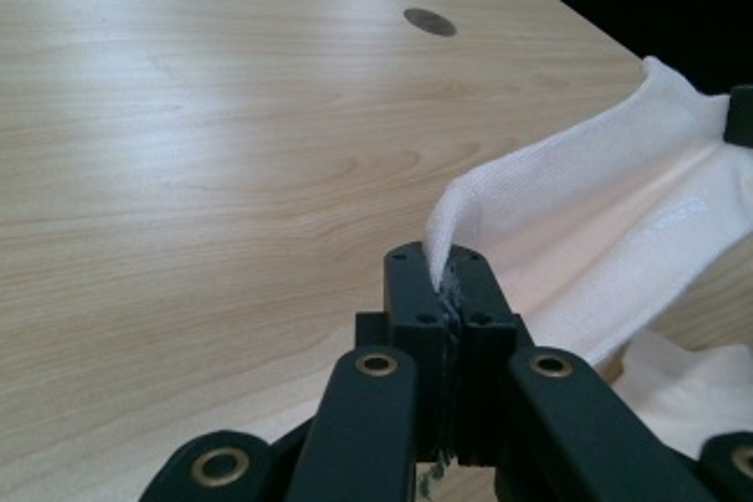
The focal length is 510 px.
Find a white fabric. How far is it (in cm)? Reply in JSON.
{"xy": [600, 214], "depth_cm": 16.1}
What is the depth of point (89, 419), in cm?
14.8
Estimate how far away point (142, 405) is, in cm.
15.5
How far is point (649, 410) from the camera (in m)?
0.213
